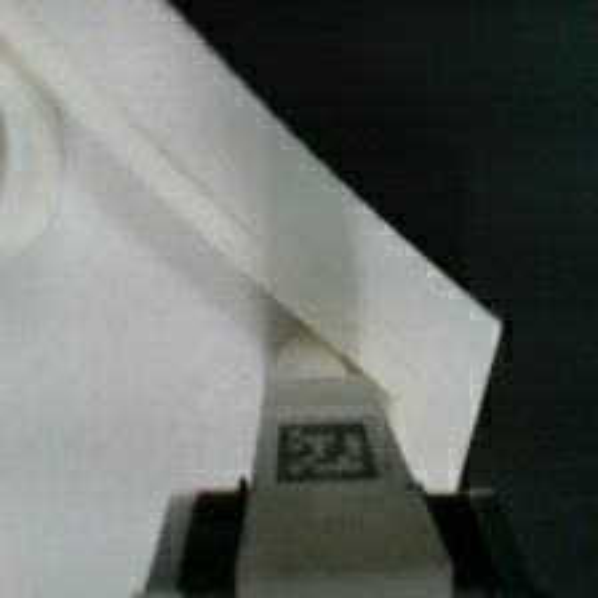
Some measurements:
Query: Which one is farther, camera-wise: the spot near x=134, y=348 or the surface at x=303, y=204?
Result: the spot near x=134, y=348
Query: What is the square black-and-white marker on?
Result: The marker is on the pale gripper finger at the bottom of the photo.
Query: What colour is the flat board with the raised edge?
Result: White.
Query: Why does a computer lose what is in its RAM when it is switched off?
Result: Ordinary RAM needs constant power to hold its data, so the contents vanish when the power goes off.
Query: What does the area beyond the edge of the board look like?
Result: It is a plain, very dark, almost black area.
